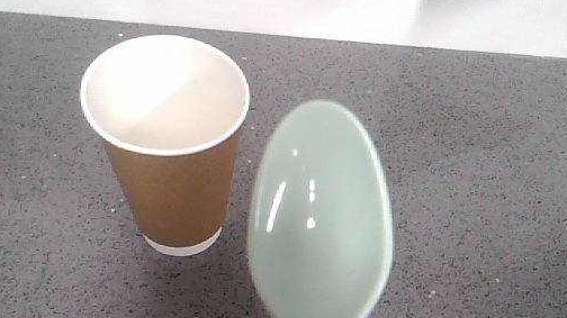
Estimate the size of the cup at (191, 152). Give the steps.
True size ≈ 12.6 cm
Edges: (137, 38), (224, 220)
Apparent size = sqrt((224 - 137)^2 + (220 - 38)^2) = 202 px
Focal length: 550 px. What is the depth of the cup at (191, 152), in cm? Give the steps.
Depth = focal length * true size / apparent size = 550 * 12.6 / 202 = 34.3 cm
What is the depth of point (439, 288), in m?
0.415
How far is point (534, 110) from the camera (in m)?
0.531
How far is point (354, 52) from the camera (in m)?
0.541
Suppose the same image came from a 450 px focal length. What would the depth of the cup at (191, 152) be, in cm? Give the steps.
Depth = focal length * true size / apparent size = 450 * 12.6 / 202 = 28.1 cm
